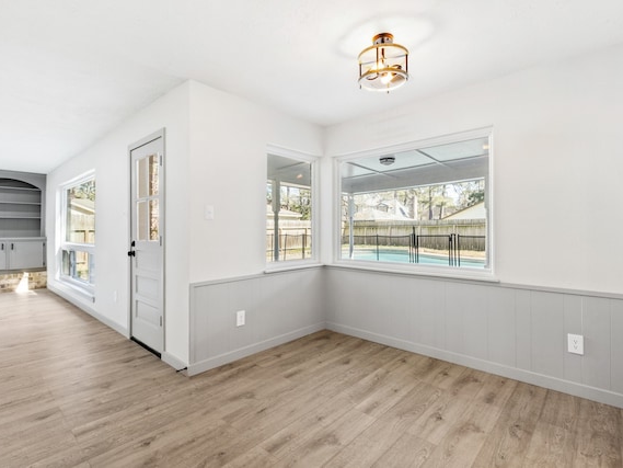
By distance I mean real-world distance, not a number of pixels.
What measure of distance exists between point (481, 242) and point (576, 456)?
1583 mm

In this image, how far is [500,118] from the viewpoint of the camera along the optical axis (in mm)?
2583

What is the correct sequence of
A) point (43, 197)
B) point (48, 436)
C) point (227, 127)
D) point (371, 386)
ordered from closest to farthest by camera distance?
point (48, 436) → point (371, 386) → point (227, 127) → point (43, 197)

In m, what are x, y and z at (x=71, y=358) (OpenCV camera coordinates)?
(-2.21, 1.15, 3.14)

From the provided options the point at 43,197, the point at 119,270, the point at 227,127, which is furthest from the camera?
the point at 43,197

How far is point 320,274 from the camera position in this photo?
12.7 feet

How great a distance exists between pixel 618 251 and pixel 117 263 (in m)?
4.64

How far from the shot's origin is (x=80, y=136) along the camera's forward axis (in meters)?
4.38

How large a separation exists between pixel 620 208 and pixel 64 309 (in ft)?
21.7

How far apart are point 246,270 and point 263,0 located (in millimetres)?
2131

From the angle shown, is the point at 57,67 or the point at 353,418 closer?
the point at 353,418

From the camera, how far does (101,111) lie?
3476 millimetres

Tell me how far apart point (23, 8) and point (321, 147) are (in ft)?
8.68

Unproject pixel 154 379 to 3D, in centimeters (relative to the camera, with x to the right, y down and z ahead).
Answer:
(-123, 115, 265)

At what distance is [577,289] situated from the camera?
2234mm

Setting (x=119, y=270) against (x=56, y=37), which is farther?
(x=119, y=270)

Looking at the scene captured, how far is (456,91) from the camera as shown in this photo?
282 cm

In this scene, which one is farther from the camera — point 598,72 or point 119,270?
point 119,270

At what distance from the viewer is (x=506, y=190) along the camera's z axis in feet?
8.39

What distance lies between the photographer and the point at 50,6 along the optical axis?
1892mm

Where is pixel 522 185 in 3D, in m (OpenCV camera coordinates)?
(1.64, -0.37, 2.47)

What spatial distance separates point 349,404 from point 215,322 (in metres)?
1.34

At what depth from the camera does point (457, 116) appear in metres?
2.82
